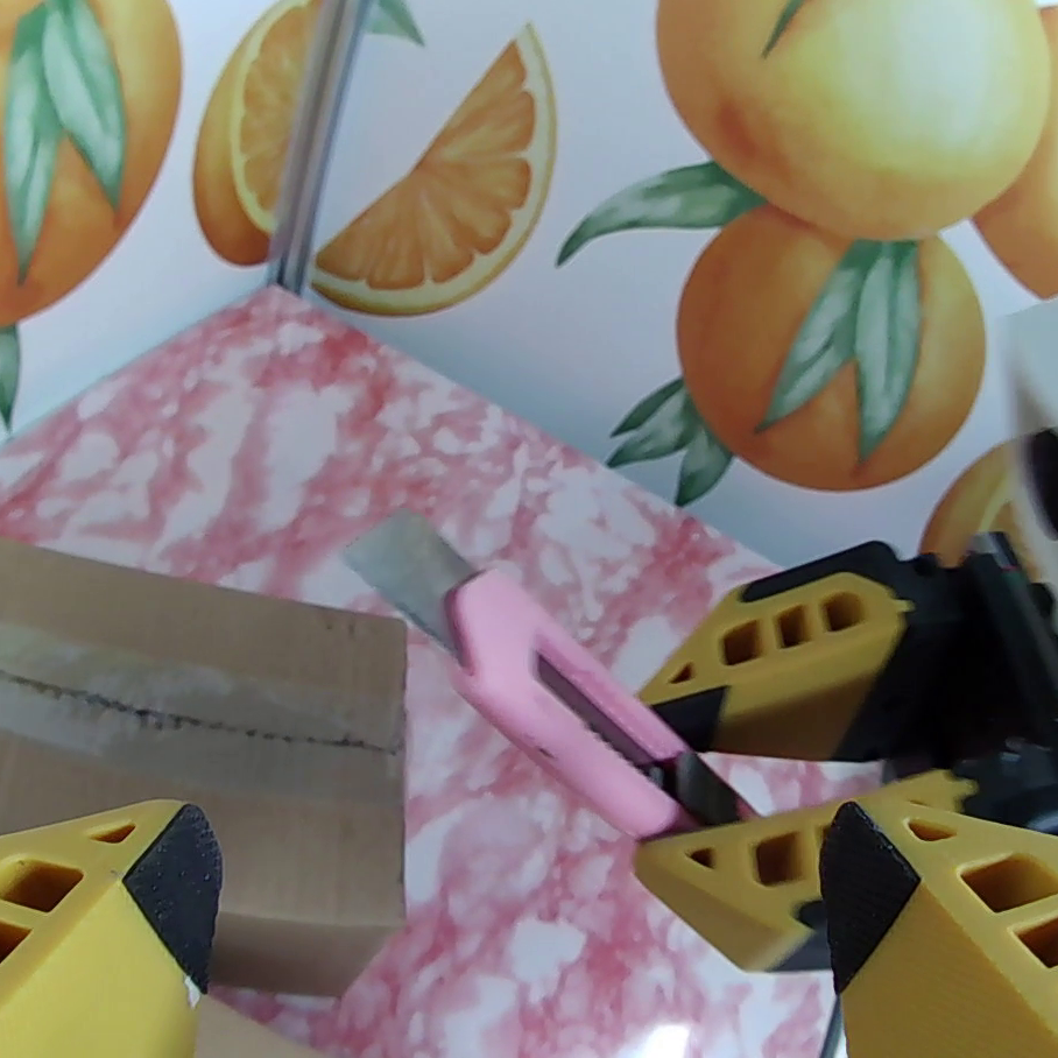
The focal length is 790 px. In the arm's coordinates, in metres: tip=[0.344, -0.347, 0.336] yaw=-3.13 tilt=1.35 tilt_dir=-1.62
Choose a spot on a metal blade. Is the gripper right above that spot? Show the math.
Metal blade: at (400, 558)
Where the gripper would land: (341, 1007)
Offset right in the image ≈ -0.013 m, after correcting for the viewing angle (in raw pixels, the point is right of the landing spot)
Offset up in the image ≈ 0.040 m
Image right, in the arm's axes = (cos(yaw), sin(yaw)) = (cos(-3.13), sin(-3.13)) = (-1.000, -0.012)
Image up, in the arm's axes = (-sin(yaw), cos(yaw)) = (0.012, -1.000)
Move = offset right * image right + offset up * image up = -0.013 * (-1.000, -0.012) + 0.040 * (0.012, -1.000) = (0.013, -0.040) m
Goal = tip + move = (0.344, -0.347) + (0.013, -0.040) = (0.357, -0.387) m
Distance to move = sqrt(0.013^2 + (-0.040)^2) = 0.042 m
Lined up (within 0.02 m)? 0.042 >= 0.02, so no
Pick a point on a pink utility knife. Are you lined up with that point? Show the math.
Pink utility knife: at (534, 683)
Where the gripper would land: (341, 1007)
Offset right in the image ≈ 0.011 m
Offset up in the image ≈ 0.029 m
Image right, in the arm's axes = (cos(yaw), sin(yaw)) = (cos(-3.13), sin(-3.13)) = (-1.000, -0.012)
Image up, in the arm's axes = (-sin(yaw), cos(yaw)) = (0.012, -1.000)
Move = offset right * image right + offset up * image up = 0.011 * (-1.000, -0.012) + 0.029 * (0.012, -1.000) = (-0.011, -0.029) m
Goal = tip + move = (0.344, -0.347) + (-0.011, -0.029) = (0.333, -0.376) m
Distance to move = sqrt((-0.011)^2 + (-0.029)^2) = 0.031 m
Lined up (within 0.02 m)? 0.031 >= 0.02, so no
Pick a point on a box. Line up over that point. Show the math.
Box: at (1, 686)
Where the gripper would land: (341, 1007)
Offset right in the image ≈ -0.134 m
Offset up in the image ≈ 0.087 m
Image right, in the arm's axes = (cos(yaw), sin(yaw)) = (cos(-3.13), sin(-3.13)) = (-1.000, -0.012)
Image up, in the arm's axes = (-sin(yaw), cos(yaw)) = (0.012, -1.000)
Move = offset right * image right + offset up * image up = -0.134 * (-1.000, -0.012) + 0.087 * (0.012, -1.000) = (0.135, -0.085) m
Goal = tip + move = (0.344, -0.347) + (0.135, -0.085) = (0.479, -0.432) m
Distance to move = sqrt(0.135^2 + (-0.085)^2) = 0.160 m
Lined up before the move (within 0.02 m)? 0.160 >= 0.02, so no
